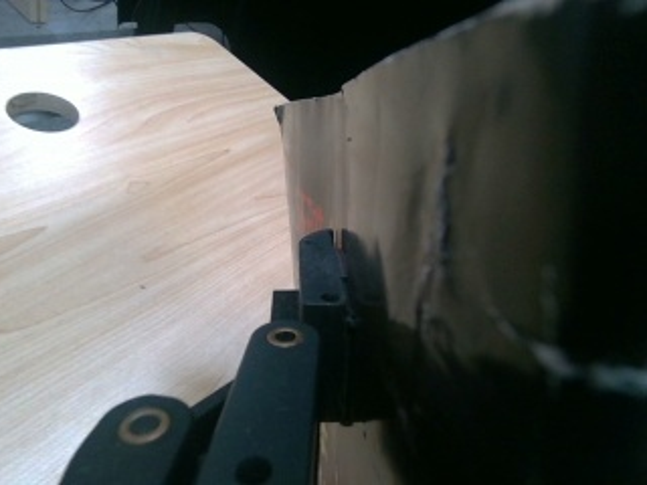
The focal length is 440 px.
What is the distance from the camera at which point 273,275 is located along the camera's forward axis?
1.065ft

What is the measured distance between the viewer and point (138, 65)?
16.61 inches

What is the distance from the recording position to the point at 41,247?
257mm

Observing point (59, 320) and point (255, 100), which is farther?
point (255, 100)

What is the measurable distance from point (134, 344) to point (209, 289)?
62 millimetres

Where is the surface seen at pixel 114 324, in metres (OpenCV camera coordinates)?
(-0.121, 0.047, 0.247)

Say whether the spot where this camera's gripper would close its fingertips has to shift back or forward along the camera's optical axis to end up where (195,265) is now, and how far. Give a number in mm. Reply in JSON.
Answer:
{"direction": "forward", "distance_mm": 186}

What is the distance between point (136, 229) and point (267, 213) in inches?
4.30

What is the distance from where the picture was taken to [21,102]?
327 mm

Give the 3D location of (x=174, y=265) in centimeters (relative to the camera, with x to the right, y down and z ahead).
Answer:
(-10.1, 1.6, 29.2)

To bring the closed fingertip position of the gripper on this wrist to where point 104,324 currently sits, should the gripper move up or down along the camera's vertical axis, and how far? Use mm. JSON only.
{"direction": "down", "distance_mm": 40}

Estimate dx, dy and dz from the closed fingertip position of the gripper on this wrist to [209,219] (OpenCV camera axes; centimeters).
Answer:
(-9.2, -2.5, 22.0)

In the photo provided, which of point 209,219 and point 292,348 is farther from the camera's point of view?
point 209,219

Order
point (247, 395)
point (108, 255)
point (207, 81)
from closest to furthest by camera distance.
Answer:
point (247, 395) < point (108, 255) < point (207, 81)

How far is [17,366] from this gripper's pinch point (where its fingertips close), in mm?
193

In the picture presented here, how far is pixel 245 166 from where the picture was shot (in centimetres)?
39.3

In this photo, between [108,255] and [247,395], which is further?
[108,255]

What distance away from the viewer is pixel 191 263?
0.299m

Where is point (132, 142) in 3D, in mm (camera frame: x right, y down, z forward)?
(-157, -82, 350)

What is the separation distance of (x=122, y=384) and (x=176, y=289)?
70 millimetres

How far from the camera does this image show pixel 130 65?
1.366 feet

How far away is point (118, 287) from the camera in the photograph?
0.263 m

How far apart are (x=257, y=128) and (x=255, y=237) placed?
0.149 meters

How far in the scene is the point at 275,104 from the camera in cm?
48.7

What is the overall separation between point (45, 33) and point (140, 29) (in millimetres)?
314

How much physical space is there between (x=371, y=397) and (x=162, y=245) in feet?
0.805

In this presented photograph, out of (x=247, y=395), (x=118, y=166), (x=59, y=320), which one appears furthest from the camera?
(x=118, y=166)
